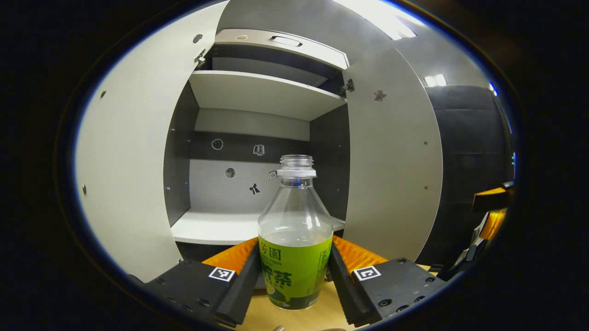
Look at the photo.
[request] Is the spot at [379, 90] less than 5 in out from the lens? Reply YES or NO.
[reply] NO
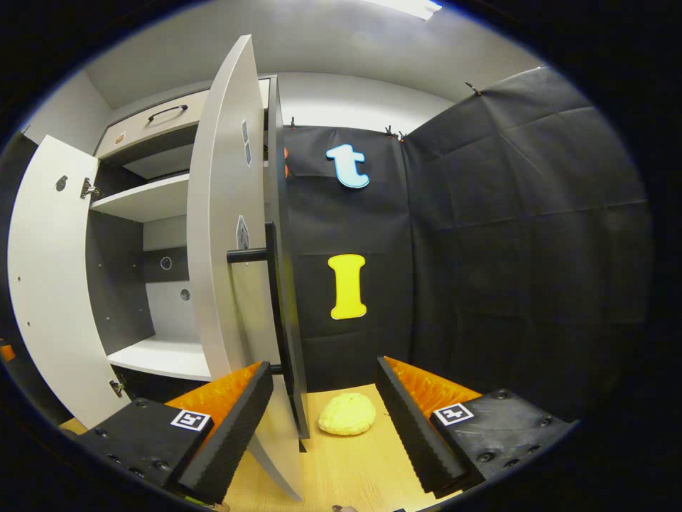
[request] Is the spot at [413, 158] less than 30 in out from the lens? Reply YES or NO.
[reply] NO
